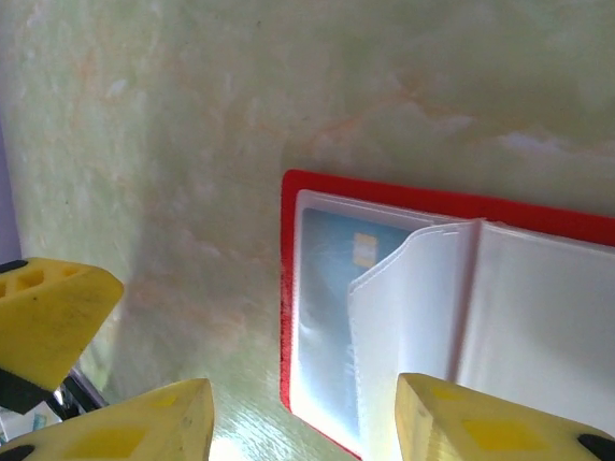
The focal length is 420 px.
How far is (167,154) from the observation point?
22.5cm

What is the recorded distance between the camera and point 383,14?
0.418ft

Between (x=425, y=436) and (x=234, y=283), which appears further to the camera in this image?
(x=234, y=283)

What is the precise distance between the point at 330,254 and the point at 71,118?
265 mm

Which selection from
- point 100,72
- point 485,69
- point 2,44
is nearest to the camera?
point 485,69

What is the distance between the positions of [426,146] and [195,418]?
96mm

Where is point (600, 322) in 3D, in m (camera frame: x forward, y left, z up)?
(0.098, -0.068, -0.022)

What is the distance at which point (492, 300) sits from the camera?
0.375ft

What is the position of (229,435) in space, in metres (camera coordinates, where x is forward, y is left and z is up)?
(0.235, 0.044, -0.117)

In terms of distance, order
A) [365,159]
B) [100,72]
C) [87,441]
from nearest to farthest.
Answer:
[87,441] → [365,159] → [100,72]

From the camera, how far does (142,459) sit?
0.060 m

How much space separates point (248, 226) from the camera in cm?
18.9

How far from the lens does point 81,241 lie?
342 millimetres

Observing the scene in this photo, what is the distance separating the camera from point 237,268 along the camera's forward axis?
201 millimetres

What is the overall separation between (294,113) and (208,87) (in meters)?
0.056

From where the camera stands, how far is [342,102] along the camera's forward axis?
143mm

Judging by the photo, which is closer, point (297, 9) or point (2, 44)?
point (297, 9)

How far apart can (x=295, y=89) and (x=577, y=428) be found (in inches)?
5.18

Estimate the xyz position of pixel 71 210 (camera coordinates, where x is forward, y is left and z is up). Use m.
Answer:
(0.345, 0.199, 0.017)

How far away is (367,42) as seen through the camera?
13.3cm

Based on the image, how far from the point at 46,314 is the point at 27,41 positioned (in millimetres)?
307

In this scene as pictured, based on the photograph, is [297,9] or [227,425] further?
[227,425]

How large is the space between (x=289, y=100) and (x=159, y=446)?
5.03 inches
